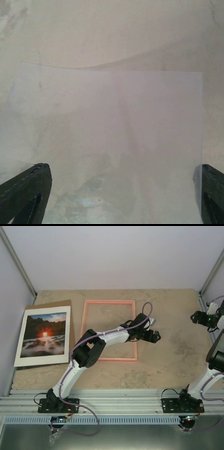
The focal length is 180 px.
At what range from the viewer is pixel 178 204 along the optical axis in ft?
0.552

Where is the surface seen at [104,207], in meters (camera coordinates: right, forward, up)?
(-0.009, 0.194, -0.102)

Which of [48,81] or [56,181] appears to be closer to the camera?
[56,181]

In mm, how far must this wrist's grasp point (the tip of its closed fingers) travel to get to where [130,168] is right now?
100

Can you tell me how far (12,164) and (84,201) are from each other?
0.119 metres

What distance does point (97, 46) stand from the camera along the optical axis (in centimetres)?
23.6

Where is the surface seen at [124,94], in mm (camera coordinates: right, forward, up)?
(15, 209, 20)

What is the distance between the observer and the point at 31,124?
25.2 cm

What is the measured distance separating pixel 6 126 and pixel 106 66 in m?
0.170

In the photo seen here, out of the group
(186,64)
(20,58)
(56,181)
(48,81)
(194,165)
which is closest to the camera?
(194,165)

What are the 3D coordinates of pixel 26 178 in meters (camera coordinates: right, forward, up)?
(-0.037, 0.081, -0.029)

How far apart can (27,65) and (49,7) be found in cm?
9.7

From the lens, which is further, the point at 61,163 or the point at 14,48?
the point at 14,48

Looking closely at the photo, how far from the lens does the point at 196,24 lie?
0.193 m

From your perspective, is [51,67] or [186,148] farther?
[51,67]

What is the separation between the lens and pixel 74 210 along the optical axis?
20.6cm

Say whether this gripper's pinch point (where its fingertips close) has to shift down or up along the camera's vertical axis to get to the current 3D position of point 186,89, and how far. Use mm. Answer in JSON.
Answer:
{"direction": "up", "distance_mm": 56}

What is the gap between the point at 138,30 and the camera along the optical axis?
8.61 inches

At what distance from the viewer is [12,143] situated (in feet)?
0.848

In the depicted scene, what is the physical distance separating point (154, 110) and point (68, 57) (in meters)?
0.139

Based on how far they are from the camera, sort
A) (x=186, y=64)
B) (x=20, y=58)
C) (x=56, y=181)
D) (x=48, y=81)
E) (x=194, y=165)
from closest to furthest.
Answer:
1. (x=194, y=165)
2. (x=186, y=64)
3. (x=56, y=181)
4. (x=48, y=81)
5. (x=20, y=58)

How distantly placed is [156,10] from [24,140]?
23.7 centimetres

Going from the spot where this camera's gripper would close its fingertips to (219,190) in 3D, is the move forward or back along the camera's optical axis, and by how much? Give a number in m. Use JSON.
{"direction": "back", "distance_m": 0.020}

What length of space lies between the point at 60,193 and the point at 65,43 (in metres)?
0.195

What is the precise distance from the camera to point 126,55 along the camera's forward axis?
0.218m

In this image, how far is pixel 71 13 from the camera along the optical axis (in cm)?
26.4

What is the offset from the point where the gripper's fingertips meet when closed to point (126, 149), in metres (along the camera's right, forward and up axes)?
(0.011, 0.101, -0.007)
